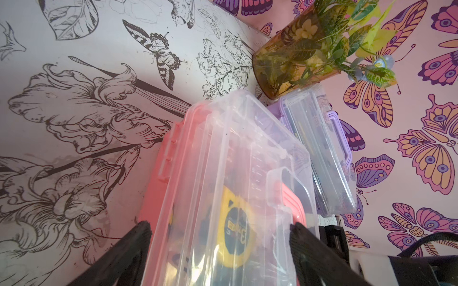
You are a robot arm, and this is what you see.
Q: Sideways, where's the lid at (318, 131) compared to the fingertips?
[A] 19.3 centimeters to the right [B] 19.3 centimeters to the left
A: A
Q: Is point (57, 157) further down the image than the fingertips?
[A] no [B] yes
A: A
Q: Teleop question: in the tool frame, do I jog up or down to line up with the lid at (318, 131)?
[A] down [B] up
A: A
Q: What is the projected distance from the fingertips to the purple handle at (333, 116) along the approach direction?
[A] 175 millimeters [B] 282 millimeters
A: B
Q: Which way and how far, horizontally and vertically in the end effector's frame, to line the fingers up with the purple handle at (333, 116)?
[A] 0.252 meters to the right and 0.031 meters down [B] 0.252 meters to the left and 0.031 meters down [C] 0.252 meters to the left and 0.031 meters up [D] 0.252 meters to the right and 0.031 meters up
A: A
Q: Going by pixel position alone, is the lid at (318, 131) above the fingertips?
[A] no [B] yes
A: B
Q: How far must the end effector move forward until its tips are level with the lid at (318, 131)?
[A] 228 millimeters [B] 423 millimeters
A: A
